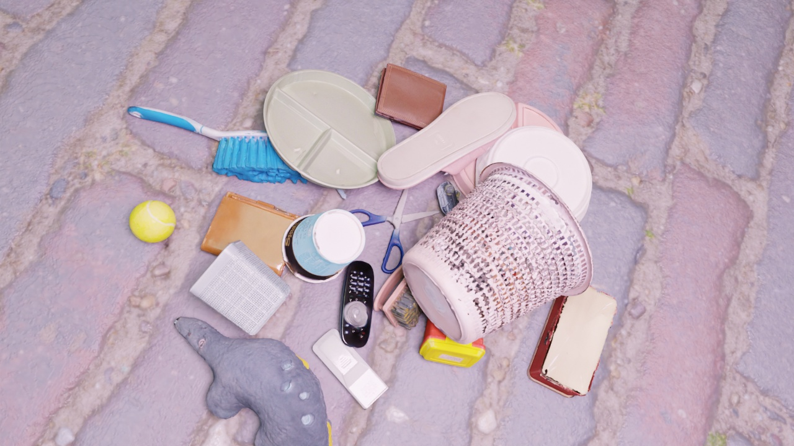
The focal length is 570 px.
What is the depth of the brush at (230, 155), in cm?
92.6
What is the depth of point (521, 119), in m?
0.990
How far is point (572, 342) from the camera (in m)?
0.855
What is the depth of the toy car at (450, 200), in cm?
95.2
